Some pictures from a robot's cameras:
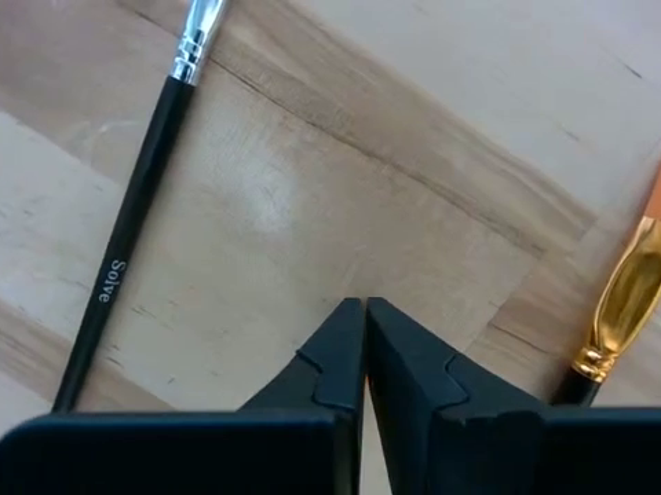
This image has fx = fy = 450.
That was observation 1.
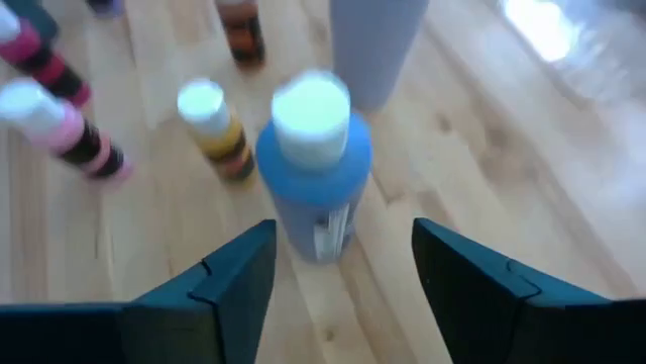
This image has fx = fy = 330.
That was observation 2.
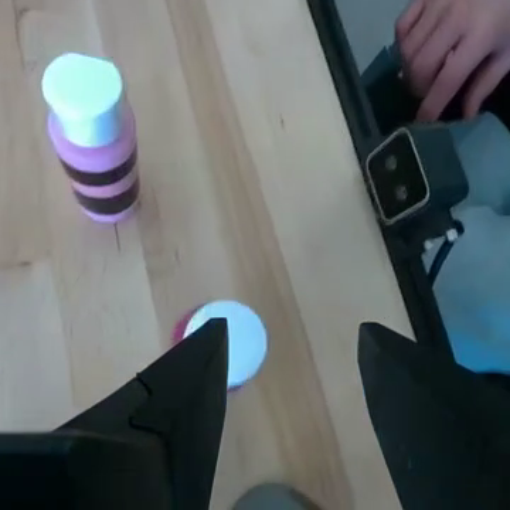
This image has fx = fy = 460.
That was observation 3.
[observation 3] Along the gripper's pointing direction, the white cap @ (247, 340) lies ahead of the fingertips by 3.3 centimeters.
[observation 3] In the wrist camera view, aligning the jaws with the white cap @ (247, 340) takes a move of 1.2 centimeters to the left and 1.9 centimeters down.
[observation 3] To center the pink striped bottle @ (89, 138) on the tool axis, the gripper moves 7.0 centimeters to the left and 4.0 centimeters up.
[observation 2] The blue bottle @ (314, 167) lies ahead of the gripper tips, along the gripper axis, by 0.8 centimeters.
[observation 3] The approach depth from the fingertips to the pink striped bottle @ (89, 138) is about 7.6 centimeters.
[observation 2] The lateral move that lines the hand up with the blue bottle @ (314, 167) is 1.3 centimeters to the left.
